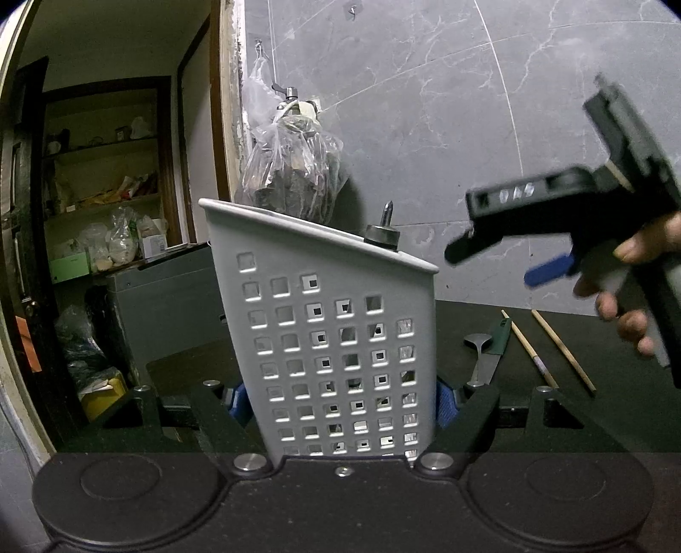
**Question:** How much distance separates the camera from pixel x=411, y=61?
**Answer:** ~46.6 cm

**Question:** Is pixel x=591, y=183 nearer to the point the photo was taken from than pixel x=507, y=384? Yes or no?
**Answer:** yes

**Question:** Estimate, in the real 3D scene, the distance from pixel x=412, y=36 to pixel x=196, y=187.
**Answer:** ~140.8 cm

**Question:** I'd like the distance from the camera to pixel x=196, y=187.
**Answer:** ~150.3 cm

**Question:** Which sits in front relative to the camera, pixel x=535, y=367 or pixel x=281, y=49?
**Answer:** pixel x=535, y=367

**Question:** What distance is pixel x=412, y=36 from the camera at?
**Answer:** ~44.2 cm

